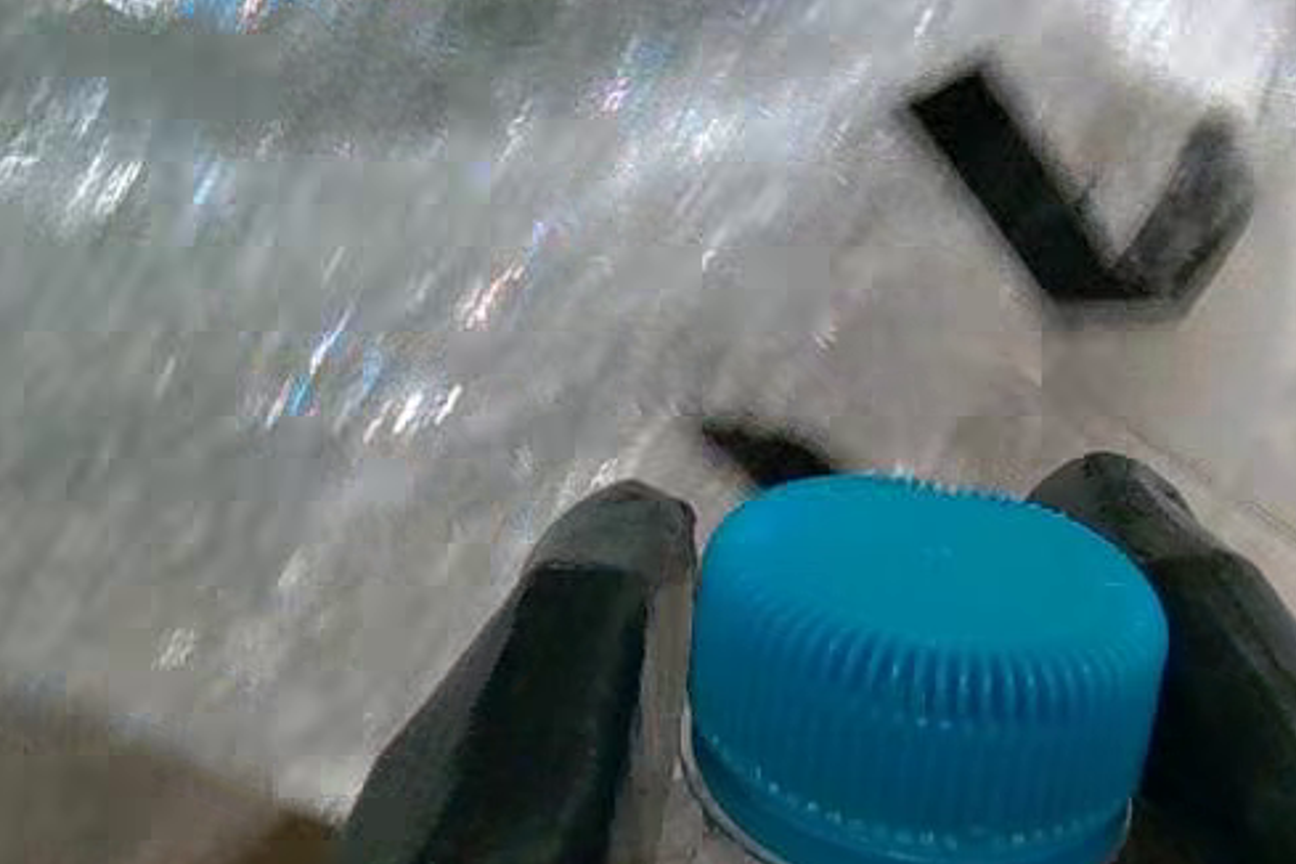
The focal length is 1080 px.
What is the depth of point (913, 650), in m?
0.062
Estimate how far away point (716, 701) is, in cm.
7.0
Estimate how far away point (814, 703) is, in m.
0.064
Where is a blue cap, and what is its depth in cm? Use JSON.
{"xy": [928, 674], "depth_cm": 6.1}
